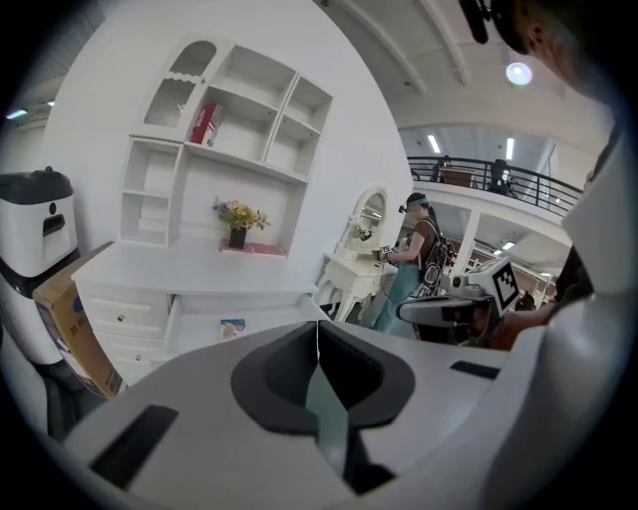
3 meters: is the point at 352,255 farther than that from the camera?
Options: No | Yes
No
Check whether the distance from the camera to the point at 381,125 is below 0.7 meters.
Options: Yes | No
No
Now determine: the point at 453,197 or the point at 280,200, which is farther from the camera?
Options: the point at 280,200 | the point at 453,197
the point at 453,197
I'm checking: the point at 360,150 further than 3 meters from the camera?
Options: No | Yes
No
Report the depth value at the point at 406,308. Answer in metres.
0.2 meters
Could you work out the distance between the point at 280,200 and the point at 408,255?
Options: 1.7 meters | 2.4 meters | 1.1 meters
1.1 meters
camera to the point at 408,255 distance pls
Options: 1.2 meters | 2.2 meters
1.2 meters
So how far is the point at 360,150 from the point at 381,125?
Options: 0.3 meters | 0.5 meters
0.5 meters
